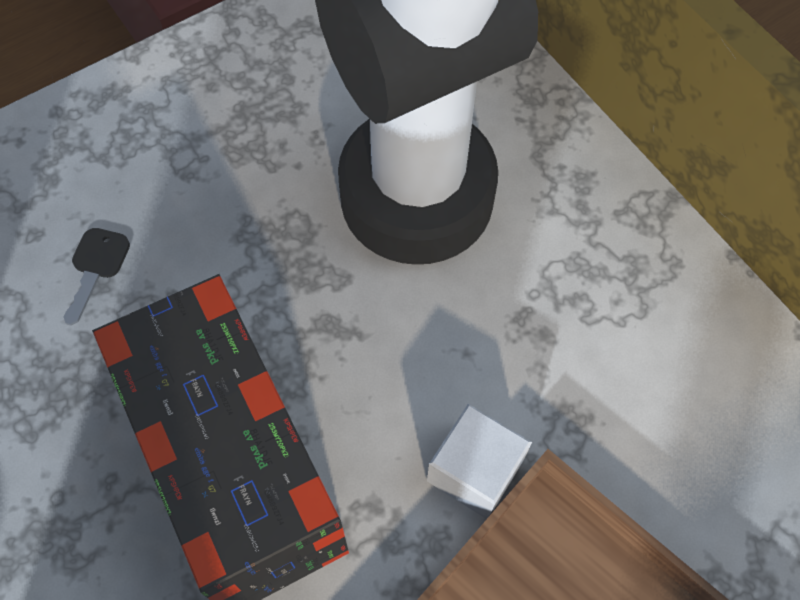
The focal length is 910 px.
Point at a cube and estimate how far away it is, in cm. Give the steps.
Location: (477, 461)
Edges: (454, 498), (499, 422)
Apparent size = sqrt((499 - 454)^2 + (498 - 422)^2) = 88 px
Actual size ≈ 4.4 cm
Depth = focal length * actual size / apparent size = 910 * 4.4 / 88 = 45.5 cm
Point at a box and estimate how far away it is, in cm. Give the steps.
Location: (220, 445)
Edges: (157, 301), (284, 587)
Apparent size = sqrt((284 - 157)^2 + (587 - 301)^2) = 313 px
Actual size ≈ 14.2 cm
Depth = focal length * actual size / apparent size = 910 * 14.2 / 313 = 41.3 cm
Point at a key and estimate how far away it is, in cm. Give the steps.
Location: (95, 265)
Edges: (68, 324), (111, 231)
Apparent size = sqrt((111 - 68)^2 + (324 - 231)^2) = 102 px
Actual size ≈ 5.8 cm
Depth = focal length * actual size / apparent size = 910 * 5.8 / 102 = 51.7 cm
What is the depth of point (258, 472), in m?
0.377
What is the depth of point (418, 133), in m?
0.422
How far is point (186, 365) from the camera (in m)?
0.397
